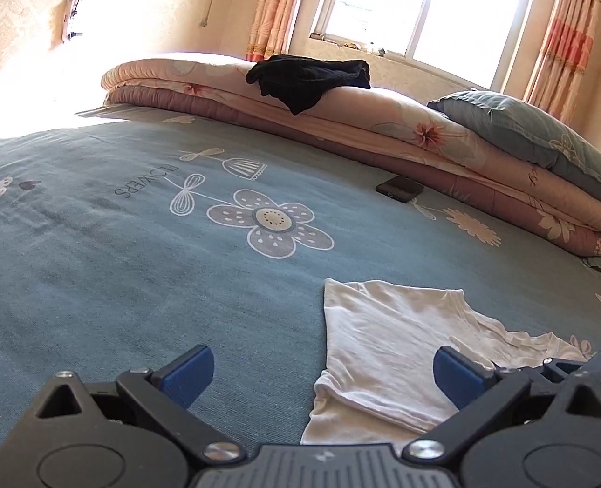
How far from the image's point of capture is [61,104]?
1207 mm

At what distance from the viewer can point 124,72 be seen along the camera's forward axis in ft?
3.081

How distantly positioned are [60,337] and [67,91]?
152.4 cm

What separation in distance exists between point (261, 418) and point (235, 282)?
0.158 m

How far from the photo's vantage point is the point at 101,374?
21.8cm

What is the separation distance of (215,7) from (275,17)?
0.441 m

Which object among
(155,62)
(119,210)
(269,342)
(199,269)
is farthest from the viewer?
(155,62)

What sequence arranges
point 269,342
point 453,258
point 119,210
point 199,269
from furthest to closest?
point 453,258 → point 119,210 → point 199,269 → point 269,342

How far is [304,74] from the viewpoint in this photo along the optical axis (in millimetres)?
792

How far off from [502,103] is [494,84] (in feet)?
5.773

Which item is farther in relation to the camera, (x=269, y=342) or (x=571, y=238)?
(x=571, y=238)

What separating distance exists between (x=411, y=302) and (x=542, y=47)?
244.8cm

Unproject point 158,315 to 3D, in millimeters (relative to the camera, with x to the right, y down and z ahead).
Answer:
(-127, 61, 287)

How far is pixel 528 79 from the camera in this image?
1864 mm

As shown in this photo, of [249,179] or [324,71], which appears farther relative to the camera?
[324,71]

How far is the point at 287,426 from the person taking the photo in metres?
0.224

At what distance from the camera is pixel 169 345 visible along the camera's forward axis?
0.261 m

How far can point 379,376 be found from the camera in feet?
0.900

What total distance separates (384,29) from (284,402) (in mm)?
2610

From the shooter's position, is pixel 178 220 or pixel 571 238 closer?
pixel 178 220

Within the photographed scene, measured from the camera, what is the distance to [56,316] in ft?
0.810

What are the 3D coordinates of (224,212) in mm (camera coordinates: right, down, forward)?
(-106, -45, 477)

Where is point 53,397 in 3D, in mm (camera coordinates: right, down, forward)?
(-66, 38, 67)
